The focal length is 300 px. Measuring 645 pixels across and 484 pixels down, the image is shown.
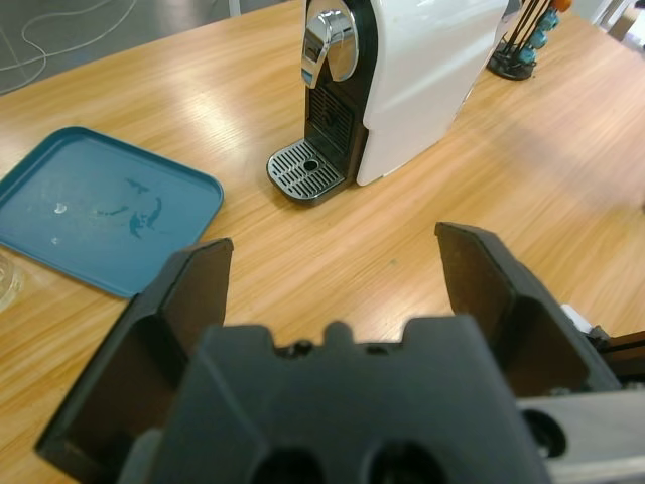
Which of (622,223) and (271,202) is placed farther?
(622,223)

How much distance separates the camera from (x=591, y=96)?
0.567 m

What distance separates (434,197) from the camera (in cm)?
41.2

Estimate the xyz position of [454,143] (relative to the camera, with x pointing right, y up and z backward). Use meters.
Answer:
(0.192, 0.182, -0.461)

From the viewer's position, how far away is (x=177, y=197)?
1.182 feet

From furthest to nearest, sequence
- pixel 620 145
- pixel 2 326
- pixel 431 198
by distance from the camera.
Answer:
1. pixel 620 145
2. pixel 431 198
3. pixel 2 326

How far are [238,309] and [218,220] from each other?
4.46 inches

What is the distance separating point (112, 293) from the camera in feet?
0.979

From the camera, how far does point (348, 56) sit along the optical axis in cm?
24.8

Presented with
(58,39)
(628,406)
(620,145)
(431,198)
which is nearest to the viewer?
(628,406)

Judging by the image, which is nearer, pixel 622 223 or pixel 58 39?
pixel 622 223

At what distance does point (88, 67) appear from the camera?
43.4 cm

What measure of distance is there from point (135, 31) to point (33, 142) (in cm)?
179.8

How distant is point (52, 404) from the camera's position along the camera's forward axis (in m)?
0.259

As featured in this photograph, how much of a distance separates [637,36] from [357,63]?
2.531 m

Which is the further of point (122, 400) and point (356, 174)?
point (356, 174)

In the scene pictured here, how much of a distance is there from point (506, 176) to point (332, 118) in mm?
289

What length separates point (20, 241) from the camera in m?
0.314

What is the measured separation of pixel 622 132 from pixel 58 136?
2.940ft

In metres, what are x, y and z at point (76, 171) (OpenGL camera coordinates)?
(-0.307, 0.108, -0.358)

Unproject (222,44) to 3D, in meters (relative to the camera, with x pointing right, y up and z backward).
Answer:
(-0.177, 0.358, -0.492)

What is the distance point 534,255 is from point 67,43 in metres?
2.298

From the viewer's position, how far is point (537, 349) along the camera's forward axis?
0.073m
